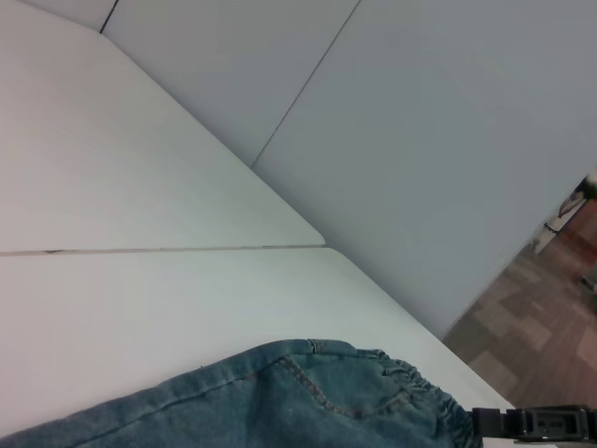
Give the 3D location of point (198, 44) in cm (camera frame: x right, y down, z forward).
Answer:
(-16.6, -29.9, 100.8)

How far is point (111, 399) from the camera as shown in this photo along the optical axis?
1.157 ft

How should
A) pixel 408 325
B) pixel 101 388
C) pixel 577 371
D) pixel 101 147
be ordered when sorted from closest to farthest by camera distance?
pixel 101 388 < pixel 101 147 < pixel 408 325 < pixel 577 371

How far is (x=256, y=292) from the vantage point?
0.585m

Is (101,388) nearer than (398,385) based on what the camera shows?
Yes

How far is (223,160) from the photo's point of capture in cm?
89.0

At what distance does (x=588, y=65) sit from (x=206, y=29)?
0.579 meters

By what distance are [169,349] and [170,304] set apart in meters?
0.058

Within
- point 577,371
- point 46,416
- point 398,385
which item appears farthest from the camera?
point 577,371

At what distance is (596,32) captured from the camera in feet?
2.430

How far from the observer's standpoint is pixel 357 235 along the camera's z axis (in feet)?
2.871

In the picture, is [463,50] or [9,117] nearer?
[9,117]

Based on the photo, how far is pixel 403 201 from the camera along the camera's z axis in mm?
845

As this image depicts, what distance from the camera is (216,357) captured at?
0.452 metres

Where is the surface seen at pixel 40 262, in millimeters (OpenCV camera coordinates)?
(-180, 27, 421)

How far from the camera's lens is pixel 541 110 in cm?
76.6

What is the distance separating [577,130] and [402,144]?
0.219 m

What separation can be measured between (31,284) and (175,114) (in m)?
0.587

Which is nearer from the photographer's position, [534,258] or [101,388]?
[101,388]

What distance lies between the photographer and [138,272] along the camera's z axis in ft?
1.592

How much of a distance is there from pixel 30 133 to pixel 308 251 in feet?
1.171

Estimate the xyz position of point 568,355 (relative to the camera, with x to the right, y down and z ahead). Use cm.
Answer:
(188.6, 92.3, 426.4)

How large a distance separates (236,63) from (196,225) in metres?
0.429
